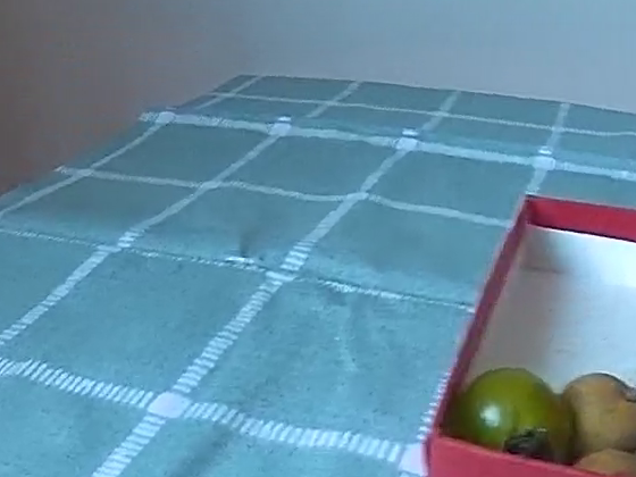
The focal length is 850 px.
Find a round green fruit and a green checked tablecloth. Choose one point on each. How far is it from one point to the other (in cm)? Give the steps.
Round green fruit: pixel (509, 409), depth ≈ 24.0 cm
Green checked tablecloth: pixel (117, 352), depth ≈ 31.3 cm
Gap in the image plane ≈ 14.4 cm
Depth gap = 31.3 − 24.0 = 7.3 cm
Distance = √(gap in the image plane² + depth gap²) = √(14.4² + 7.3²) = 16.1 cm
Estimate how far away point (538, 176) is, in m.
0.524
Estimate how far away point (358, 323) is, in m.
0.343
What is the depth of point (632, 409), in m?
0.254
